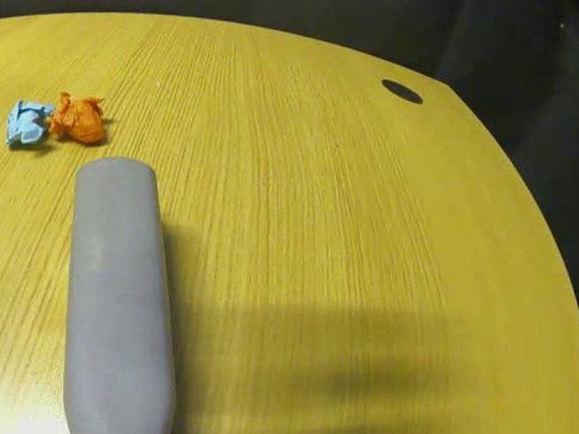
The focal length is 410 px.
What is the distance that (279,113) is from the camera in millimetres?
357

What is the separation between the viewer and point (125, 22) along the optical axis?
49.1cm

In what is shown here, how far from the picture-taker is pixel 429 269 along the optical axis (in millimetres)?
271

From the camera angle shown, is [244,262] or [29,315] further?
[244,262]

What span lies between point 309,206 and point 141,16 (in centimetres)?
48.0

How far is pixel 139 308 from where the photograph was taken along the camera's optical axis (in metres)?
0.125

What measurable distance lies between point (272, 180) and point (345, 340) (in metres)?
0.133

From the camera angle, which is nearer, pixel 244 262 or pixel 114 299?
pixel 114 299

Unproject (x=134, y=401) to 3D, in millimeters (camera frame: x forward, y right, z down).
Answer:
(101, -44, 63)

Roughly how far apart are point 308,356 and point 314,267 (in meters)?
0.063

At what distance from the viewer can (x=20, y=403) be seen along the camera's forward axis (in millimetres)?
122

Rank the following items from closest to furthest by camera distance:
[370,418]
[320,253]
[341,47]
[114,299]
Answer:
[114,299] → [370,418] → [320,253] → [341,47]

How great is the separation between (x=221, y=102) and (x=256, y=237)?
0.575 feet

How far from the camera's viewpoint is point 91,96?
312 mm

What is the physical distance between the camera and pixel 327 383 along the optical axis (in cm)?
18.3

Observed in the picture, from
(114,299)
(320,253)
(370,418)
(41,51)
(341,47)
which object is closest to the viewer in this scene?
(114,299)

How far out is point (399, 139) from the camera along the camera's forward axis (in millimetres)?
401

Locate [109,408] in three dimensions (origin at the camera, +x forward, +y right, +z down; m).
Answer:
(0.095, -0.051, 0.064)

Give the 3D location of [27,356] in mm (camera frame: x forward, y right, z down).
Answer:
(139, -116, 70)

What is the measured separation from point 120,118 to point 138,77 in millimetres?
91

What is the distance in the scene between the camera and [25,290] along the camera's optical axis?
0.533ft

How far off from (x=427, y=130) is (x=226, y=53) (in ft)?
0.818

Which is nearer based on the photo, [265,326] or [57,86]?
[265,326]
